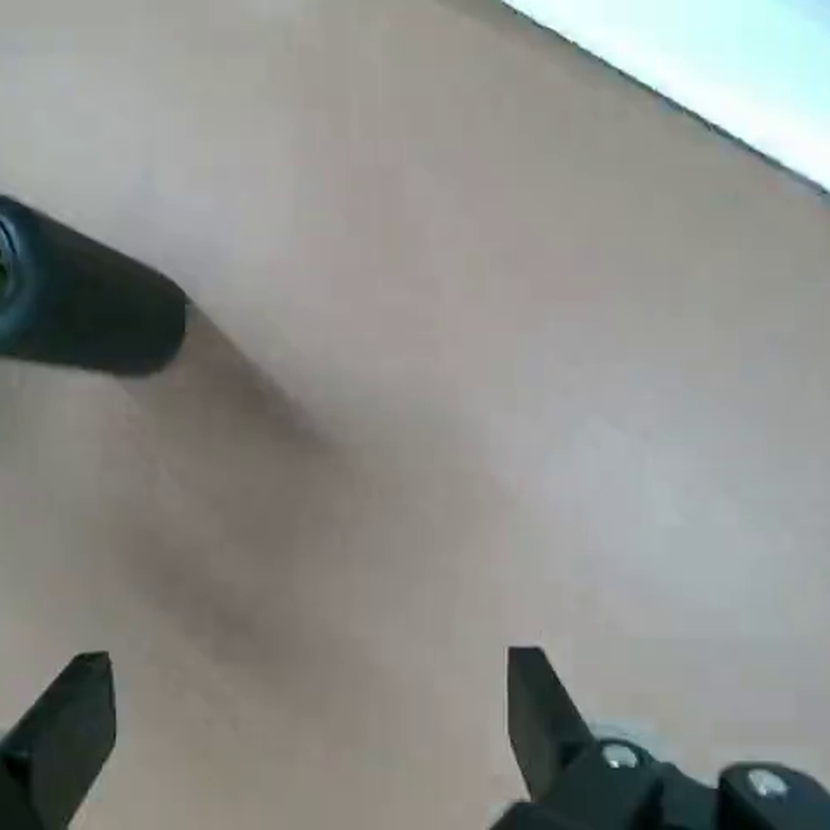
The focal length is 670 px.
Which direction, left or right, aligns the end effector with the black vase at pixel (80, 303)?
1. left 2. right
1
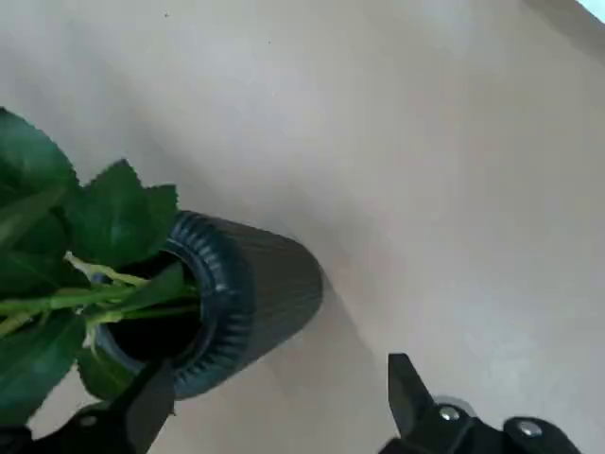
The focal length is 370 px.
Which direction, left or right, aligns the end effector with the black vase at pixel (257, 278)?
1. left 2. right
1
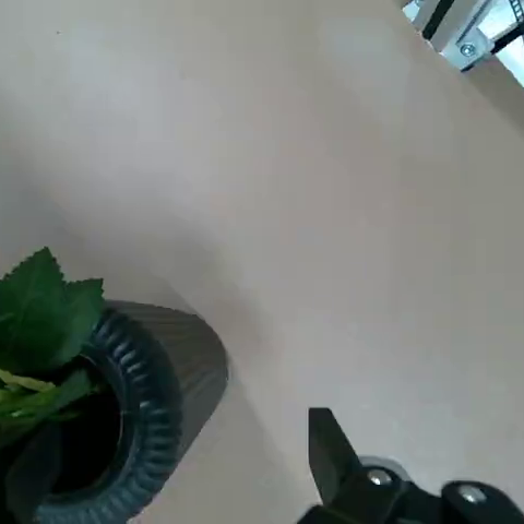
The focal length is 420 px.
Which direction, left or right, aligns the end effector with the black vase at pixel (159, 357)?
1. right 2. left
2
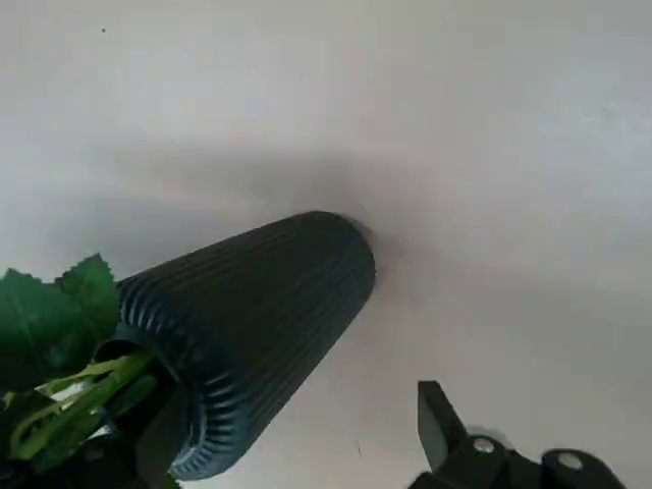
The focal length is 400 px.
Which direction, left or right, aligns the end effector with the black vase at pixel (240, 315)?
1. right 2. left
2
